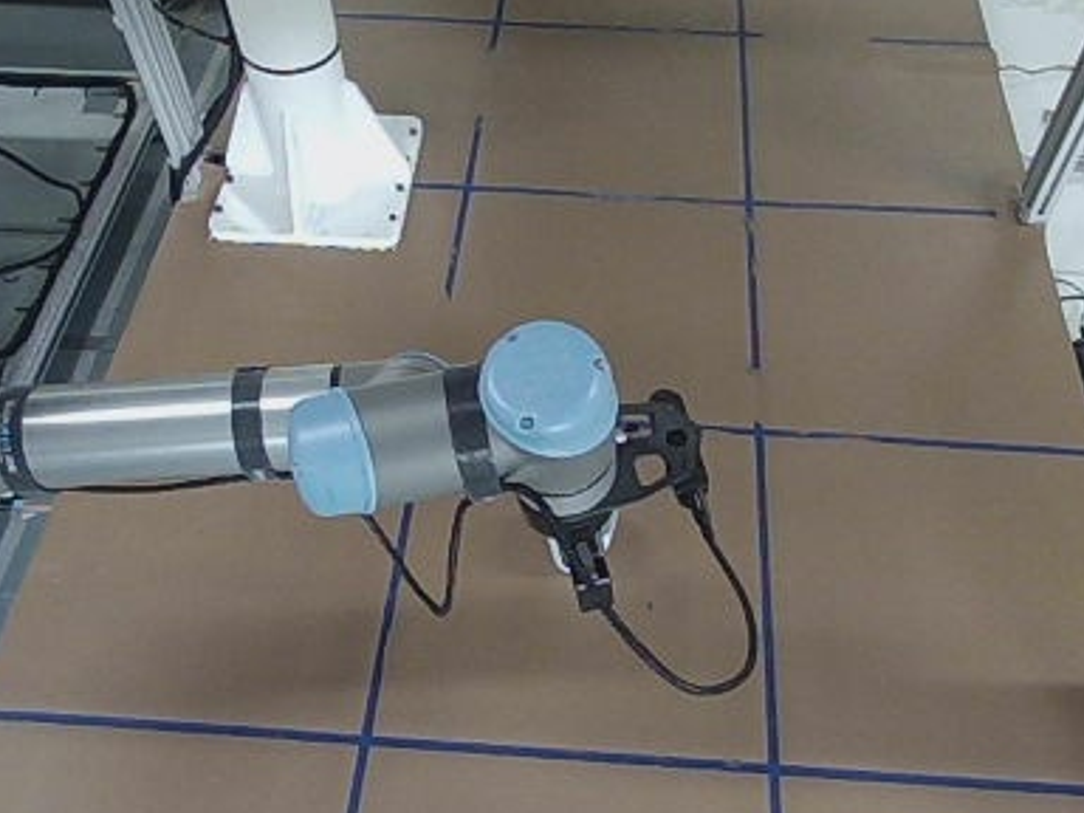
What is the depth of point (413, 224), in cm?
144.2
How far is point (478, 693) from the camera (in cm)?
105.4
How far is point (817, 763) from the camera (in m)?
1.01
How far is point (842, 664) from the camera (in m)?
1.07
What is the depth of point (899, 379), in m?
1.29
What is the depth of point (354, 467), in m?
0.60
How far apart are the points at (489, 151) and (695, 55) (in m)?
0.40
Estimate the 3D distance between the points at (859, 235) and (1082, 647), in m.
0.63
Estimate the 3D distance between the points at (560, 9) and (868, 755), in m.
1.30
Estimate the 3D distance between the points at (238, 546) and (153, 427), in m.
0.46
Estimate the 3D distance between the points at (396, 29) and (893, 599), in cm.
121.2
